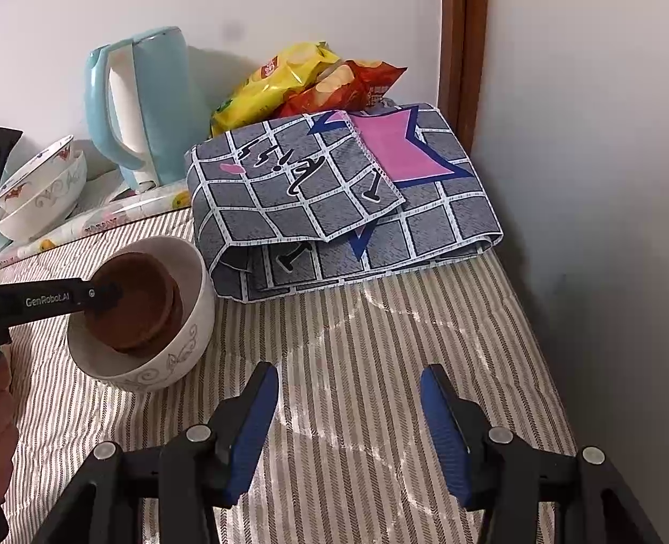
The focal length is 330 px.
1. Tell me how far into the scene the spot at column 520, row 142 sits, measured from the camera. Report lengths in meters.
0.360
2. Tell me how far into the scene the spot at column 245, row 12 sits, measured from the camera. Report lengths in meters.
0.354
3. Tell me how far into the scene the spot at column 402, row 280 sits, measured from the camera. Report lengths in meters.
0.265
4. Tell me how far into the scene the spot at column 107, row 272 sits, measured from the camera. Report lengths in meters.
0.203
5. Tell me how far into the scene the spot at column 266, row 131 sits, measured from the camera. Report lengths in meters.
0.299
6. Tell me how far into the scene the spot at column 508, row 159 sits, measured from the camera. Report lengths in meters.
0.399
